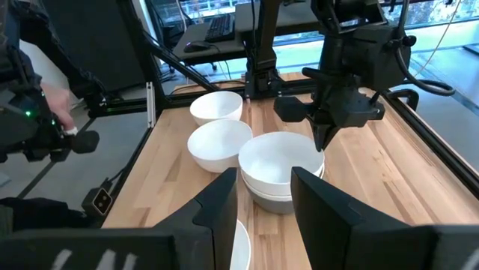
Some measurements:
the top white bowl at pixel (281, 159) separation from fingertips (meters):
0.40
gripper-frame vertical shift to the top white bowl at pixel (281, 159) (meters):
down by 0.17
